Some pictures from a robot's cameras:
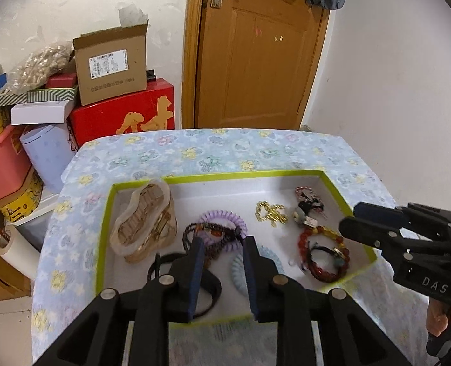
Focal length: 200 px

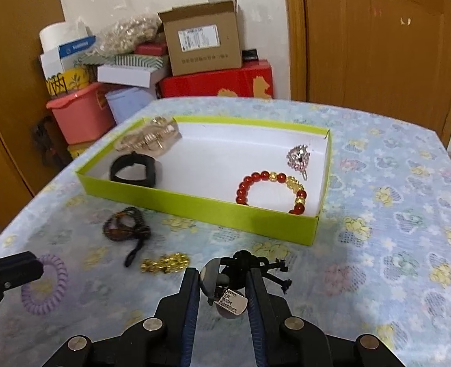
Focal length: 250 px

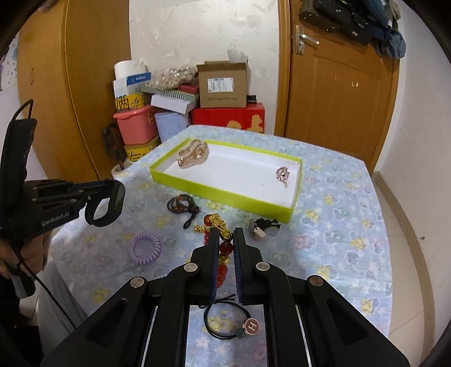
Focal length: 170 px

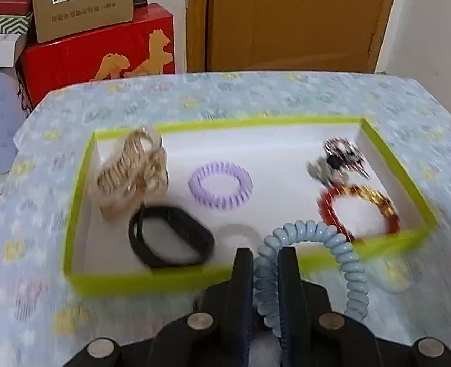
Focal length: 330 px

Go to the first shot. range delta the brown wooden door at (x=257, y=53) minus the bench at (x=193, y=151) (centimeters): 51.7
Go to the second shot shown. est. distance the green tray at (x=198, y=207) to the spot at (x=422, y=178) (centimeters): 27.1
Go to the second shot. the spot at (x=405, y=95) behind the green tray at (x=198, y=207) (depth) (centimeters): 64.3
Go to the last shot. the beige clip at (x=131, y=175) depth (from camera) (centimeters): 24.7
